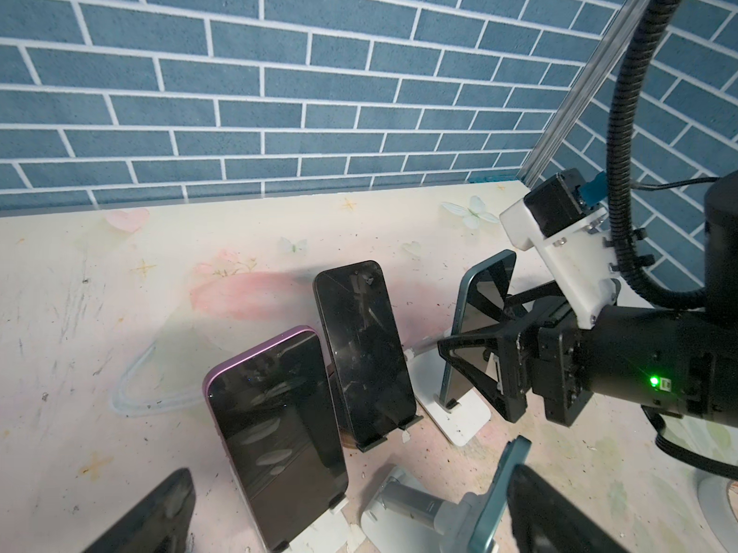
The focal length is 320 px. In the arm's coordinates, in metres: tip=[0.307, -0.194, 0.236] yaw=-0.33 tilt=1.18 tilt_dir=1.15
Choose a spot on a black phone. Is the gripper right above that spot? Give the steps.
Black phone: pixel (363, 349)
Where the gripper would land: (287, 551)
Error right in the picture ≈ 0.046 m
Error up in the picture ≈ 0.131 m
Picture right, in the arm's axes = (cos(yaw), sin(yaw)) = (cos(-0.33), sin(-0.33)) = (0.946, -0.324)
Picture up, in the arm's axes = (-sin(yaw), cos(yaw)) = (0.324, 0.946)
Move = error right × picture right + error up × picture up = 0.046 × (0.946, -0.324) + 0.131 × (0.324, 0.946) = (0.086, 0.109) m
Target = tip + move = (0.307, -0.194) + (0.086, 0.109) = (0.393, -0.085) m
Distance to move = √(0.086² + 0.109²) = 0.139 m
Lined up (within 0.02 m)? 0.139 ≥ 0.02, so no
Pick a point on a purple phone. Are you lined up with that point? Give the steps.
Purple phone: pixel (280, 428)
Where the gripper would land: (287, 551)
Error right in the picture ≈ -0.019 m
Error up in the picture ≈ 0.049 m
Picture right, in the arm's axes = (cos(yaw), sin(yaw)) = (cos(-0.33), sin(-0.33)) = (0.946, -0.324)
Picture up, in the arm's axes = (-sin(yaw), cos(yaw)) = (0.324, 0.946)
Move = error right × picture right + error up × picture up = -0.019 × (0.946, -0.324) + 0.049 × (0.324, 0.946) = (-0.002, 0.053) m
Target = tip + move = (0.307, -0.194) + (-0.002, 0.053) = (0.305, -0.141) m
Distance to move = √((-0.002)² + 0.053²) = 0.053 m
Lined up (within 0.02 m)? 0.053 ≥ 0.02, so no
